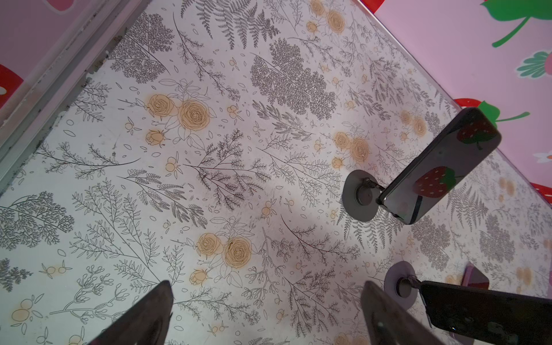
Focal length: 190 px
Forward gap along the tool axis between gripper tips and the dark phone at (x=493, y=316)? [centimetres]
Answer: 8.0 cm.
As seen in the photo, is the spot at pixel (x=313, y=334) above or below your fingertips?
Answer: Below.
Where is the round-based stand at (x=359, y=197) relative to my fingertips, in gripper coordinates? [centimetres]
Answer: Right: 15.2 cm, down: 8.4 cm and forward: 21.4 cm.
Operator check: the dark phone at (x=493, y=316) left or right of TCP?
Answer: Right.
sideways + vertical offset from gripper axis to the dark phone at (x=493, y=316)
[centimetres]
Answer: Right: 28.1 cm and down: 16.5 cm.
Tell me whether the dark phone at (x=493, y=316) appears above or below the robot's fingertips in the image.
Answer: Below.
